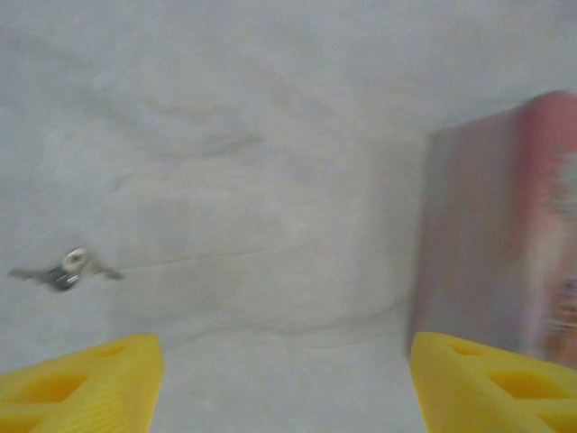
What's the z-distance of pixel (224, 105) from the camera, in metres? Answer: Roughly 0.213 metres.
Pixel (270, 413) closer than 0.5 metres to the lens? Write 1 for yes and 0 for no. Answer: 1
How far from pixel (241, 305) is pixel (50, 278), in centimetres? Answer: Roughly 10.5 centimetres.
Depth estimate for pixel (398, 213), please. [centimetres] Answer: Roughly 25.2 centimetres.
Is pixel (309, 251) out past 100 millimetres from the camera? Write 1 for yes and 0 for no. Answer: 1
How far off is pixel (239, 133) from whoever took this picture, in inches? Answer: Roughly 8.5 inches.
